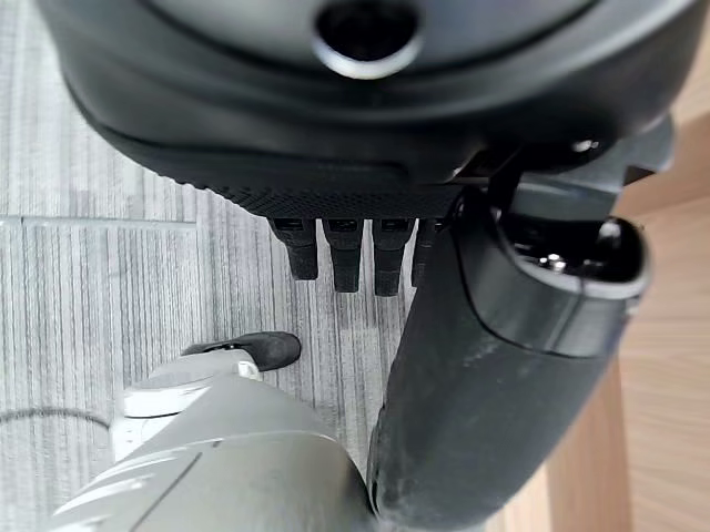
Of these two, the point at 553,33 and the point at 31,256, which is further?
the point at 31,256

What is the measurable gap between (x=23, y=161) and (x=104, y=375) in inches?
13.44

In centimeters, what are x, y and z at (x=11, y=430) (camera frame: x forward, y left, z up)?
(46.9, 51.2, -21.5)

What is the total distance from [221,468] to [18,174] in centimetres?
63.8

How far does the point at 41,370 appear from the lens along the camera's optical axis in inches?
19.15

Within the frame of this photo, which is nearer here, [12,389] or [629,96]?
[629,96]

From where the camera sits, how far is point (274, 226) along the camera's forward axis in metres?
0.136

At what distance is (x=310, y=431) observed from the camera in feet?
0.479

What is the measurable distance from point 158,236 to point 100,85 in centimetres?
58.6

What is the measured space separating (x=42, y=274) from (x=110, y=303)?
3.84 inches

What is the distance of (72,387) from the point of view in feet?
1.629

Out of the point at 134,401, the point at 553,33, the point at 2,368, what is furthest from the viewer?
the point at 2,368

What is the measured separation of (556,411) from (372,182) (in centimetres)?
5.4

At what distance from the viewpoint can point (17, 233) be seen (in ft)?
1.601

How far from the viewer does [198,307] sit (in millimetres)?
554

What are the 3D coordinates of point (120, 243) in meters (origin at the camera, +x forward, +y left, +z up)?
(0.527, 0.393, 0.056)

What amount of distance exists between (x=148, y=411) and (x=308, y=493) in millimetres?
208

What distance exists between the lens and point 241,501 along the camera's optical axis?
109 mm

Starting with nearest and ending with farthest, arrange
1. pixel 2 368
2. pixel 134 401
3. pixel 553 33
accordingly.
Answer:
pixel 553 33
pixel 134 401
pixel 2 368

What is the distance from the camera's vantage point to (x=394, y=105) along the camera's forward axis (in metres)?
0.047

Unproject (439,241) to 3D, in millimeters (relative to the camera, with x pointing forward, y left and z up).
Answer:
(64, -13, 7)

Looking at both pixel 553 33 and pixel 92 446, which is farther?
pixel 92 446

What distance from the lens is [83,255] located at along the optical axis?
20.16 inches
